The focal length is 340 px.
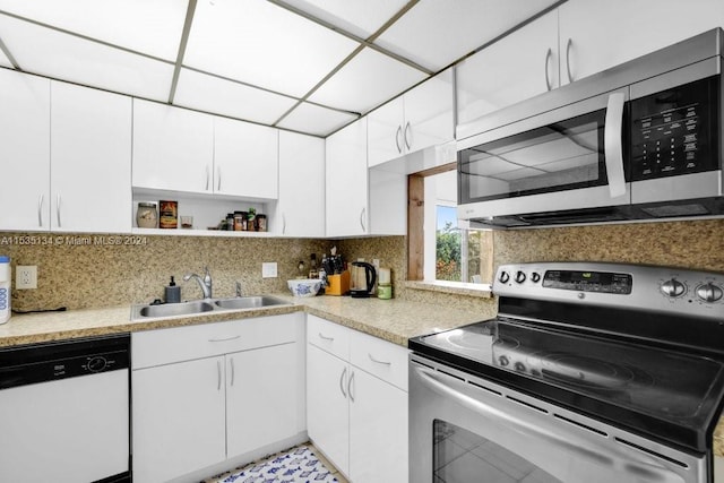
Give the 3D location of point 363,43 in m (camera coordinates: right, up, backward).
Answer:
(0.01, 0.85, -1.46)

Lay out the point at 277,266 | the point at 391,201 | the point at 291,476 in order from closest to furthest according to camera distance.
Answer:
the point at 291,476 < the point at 391,201 < the point at 277,266

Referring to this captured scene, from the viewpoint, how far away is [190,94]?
1.91m

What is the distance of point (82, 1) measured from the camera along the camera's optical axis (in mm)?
1210

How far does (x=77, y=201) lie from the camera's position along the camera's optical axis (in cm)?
178

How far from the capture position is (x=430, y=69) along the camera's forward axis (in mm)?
1654

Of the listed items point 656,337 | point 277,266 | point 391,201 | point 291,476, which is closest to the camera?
point 656,337

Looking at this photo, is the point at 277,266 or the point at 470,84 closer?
the point at 470,84

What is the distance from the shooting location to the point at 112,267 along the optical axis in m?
2.11

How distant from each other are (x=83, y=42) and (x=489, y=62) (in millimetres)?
1721

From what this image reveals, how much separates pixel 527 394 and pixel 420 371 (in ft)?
1.32

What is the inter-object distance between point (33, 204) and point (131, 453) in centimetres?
131

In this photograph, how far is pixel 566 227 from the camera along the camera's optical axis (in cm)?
144

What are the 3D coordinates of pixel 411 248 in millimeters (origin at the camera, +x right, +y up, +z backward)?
(335, -46, -2303)

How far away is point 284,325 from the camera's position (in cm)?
204

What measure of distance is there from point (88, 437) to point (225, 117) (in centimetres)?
186

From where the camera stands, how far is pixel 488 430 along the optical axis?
0.96 meters

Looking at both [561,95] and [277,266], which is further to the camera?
[277,266]

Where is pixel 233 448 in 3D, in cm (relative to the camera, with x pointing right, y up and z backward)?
(-71, -114, -186)

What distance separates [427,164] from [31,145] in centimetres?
205

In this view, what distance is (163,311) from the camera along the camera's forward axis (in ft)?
7.00

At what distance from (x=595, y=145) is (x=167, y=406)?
2.13 metres

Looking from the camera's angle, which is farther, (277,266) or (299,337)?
(277,266)
